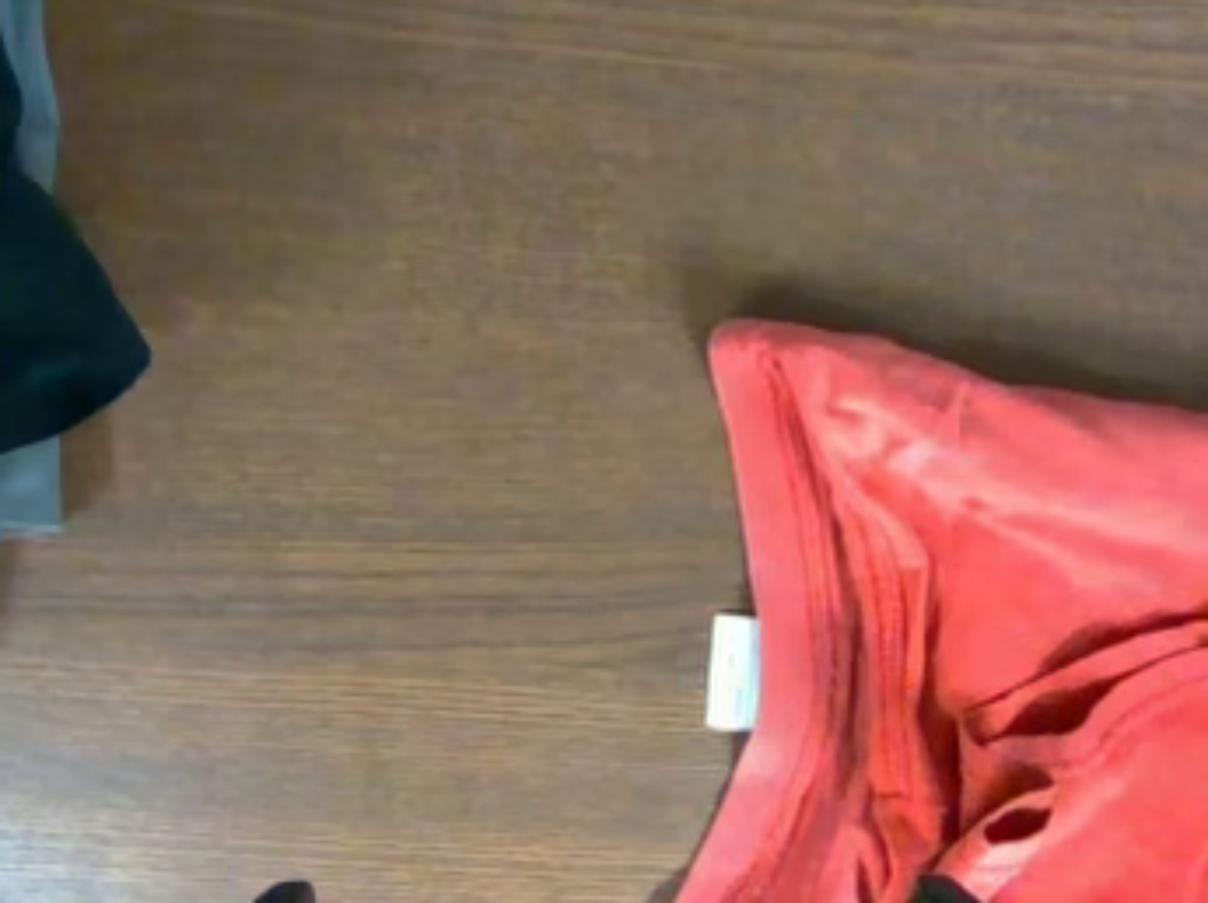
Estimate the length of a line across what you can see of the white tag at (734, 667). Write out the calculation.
Physical span ≈ 3.3 cm
Edge pixels: (730, 730), (738, 619)
Apparent span = sqrt((738 - 730)^2 + (730 - 619)^2) = 111 px
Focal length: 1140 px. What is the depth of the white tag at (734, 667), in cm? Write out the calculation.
Depth = focal length * physical span / apparent span = 1140 * 3.3 / 111 = 33.9 cm
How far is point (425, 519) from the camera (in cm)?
32.5
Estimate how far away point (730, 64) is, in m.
0.32
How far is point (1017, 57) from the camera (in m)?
0.32
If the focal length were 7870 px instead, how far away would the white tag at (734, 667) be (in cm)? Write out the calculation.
Depth = focal length * physical span / apparent span = 7870 * 3.3 / 111 = 234.0 cm
